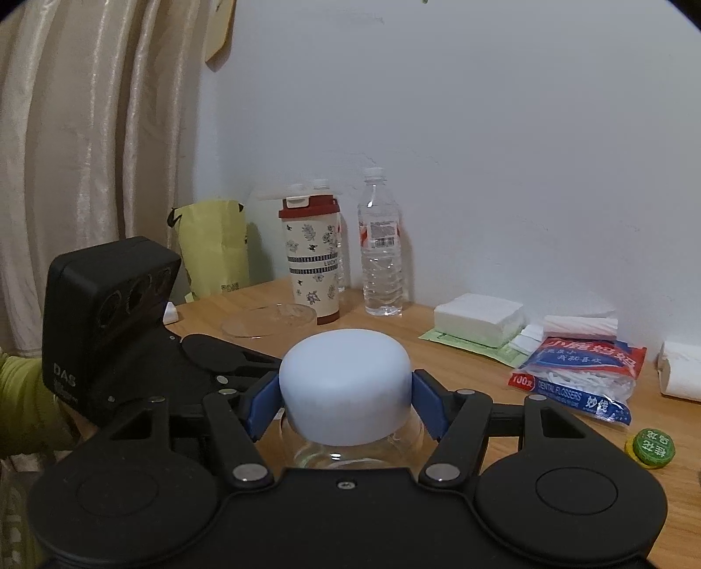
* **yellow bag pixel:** (210,245)
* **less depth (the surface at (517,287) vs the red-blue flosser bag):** red-blue flosser bag
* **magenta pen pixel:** Not visible
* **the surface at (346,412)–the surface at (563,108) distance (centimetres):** 39.8
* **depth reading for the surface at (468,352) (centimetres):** 36.6
